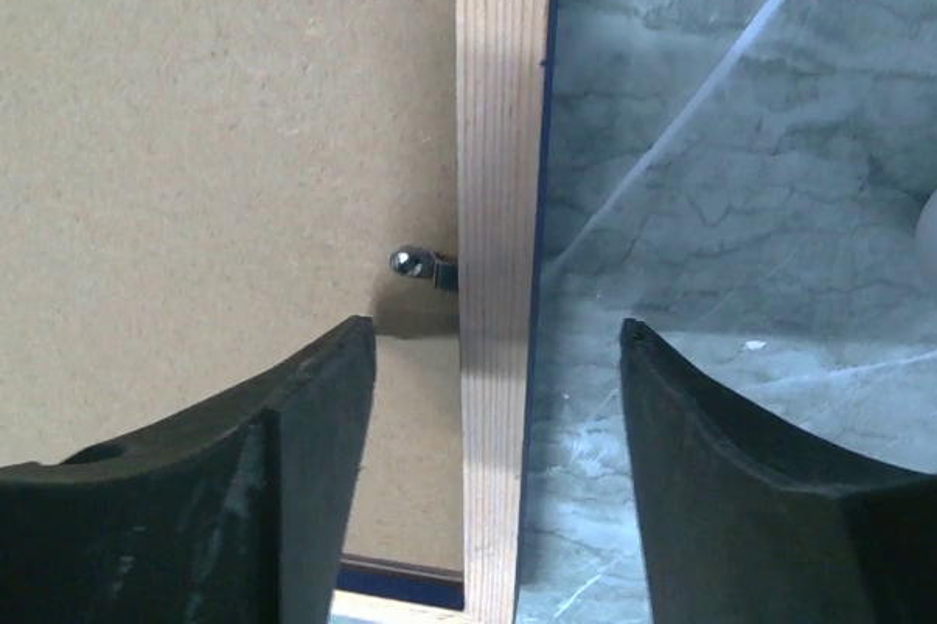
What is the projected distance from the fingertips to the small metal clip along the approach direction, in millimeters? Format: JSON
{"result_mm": 9}
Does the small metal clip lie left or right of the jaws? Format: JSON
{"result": "left"}
